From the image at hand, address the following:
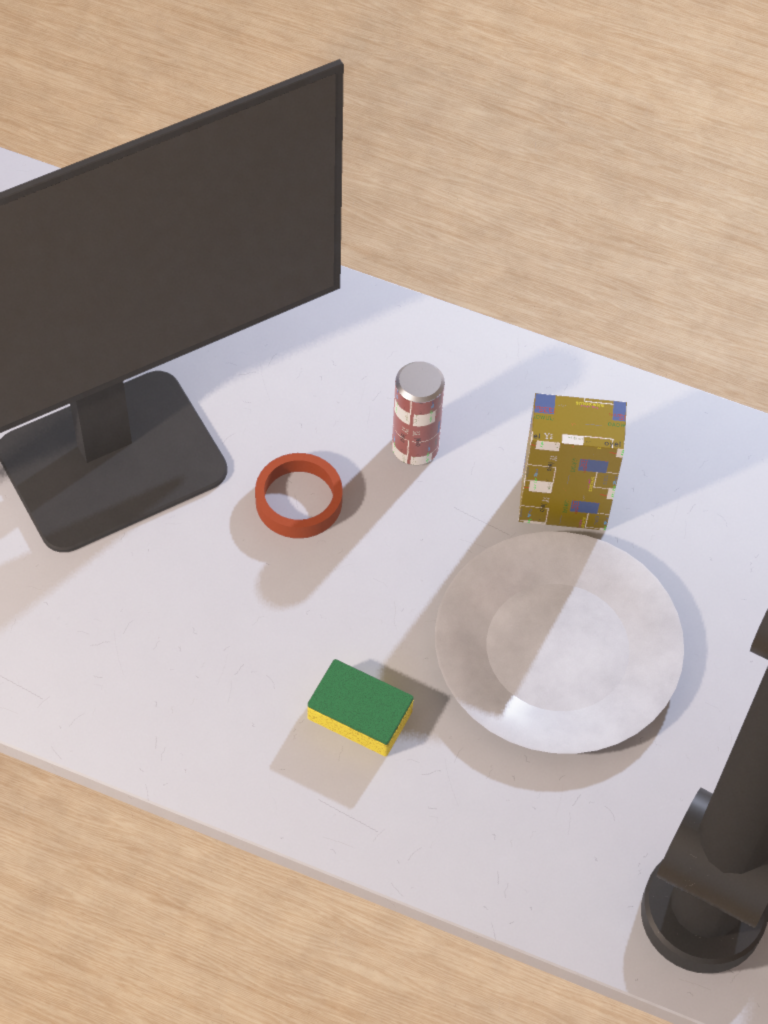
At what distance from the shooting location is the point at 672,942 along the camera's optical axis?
6.696ft

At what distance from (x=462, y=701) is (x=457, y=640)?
75 millimetres

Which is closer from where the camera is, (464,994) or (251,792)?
(251,792)

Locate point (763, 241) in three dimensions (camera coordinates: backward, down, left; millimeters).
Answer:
(-3652, -468, -657)

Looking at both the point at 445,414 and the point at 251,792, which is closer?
the point at 251,792

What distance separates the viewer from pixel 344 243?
362.6 centimetres

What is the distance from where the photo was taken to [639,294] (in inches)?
141.20

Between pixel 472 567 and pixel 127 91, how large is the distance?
1814 millimetres

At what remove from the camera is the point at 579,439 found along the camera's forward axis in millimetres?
2180

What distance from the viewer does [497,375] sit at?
7.939 ft

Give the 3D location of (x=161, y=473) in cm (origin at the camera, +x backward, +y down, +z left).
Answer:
(-232.8, -4.2, 24.5)

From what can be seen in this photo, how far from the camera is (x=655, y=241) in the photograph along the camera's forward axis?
143.54 inches

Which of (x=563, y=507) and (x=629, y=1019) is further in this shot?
(x=629, y=1019)

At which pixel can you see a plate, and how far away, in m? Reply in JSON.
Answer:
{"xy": [559, 642], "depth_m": 2.240}

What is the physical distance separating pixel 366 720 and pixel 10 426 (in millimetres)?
478

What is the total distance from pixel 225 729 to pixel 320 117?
63.1 centimetres

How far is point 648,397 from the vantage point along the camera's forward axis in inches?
94.87

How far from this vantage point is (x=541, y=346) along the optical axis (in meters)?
2.44
